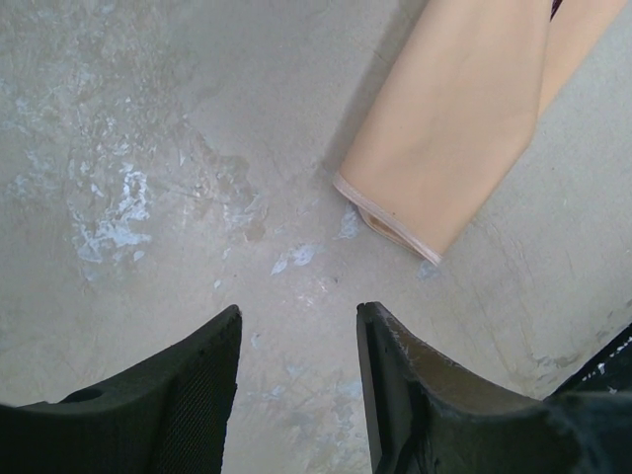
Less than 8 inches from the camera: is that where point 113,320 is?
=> nope
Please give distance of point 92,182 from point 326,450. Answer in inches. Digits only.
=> 10.6
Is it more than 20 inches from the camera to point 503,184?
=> nope
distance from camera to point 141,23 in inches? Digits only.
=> 9.1
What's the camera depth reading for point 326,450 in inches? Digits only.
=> 13.6
